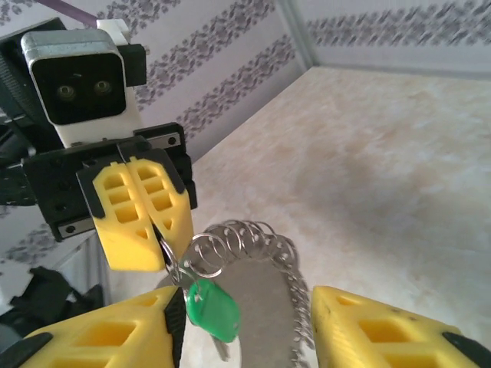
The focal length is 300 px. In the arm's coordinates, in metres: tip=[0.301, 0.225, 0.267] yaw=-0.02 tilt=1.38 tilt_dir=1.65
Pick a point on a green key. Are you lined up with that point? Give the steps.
Green key: pixel (212, 308)
Spot straight below the gripper: below the image
Gap right in the image ≈ -0.033 m
Gap up in the image ≈ 0.021 m
Image right, in the arm's axes = (cos(yaw), sin(yaw)) = (cos(-0.02), sin(-0.02)) = (1.000, -0.020)
Image up, in the arm's axes = (-sin(yaw), cos(yaw)) = (0.020, 1.000)
Move = gap right × image right + gap up × image up = -0.033 × (1.000, -0.020) + 0.021 × (0.020, 1.000) = (-0.033, 0.022) m
Goal = tip + move = (0.301, 0.225) + (-0.033, 0.022) = (0.268, 0.247) m
Distance to move = √((-0.033)² + 0.022²) = 0.040 m
Lined up (within 0.02 m)? 0.040 ≥ 0.02, so no
